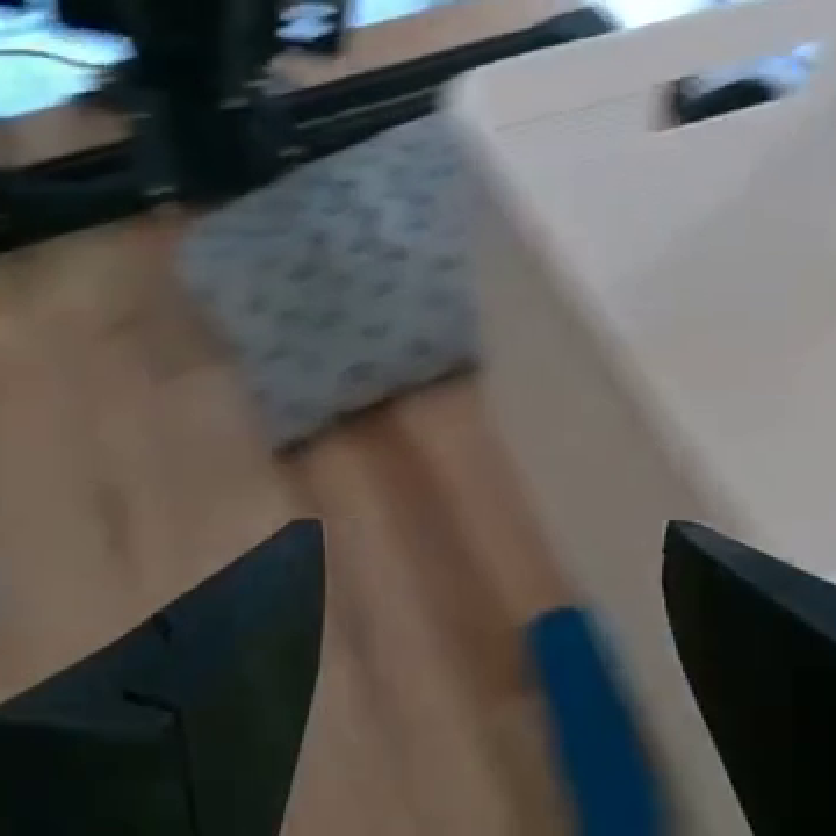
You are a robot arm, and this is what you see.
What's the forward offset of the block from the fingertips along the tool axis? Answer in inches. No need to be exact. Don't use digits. Seven inches
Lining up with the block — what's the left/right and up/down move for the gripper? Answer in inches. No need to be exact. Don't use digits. Right: three inches and down: seven inches
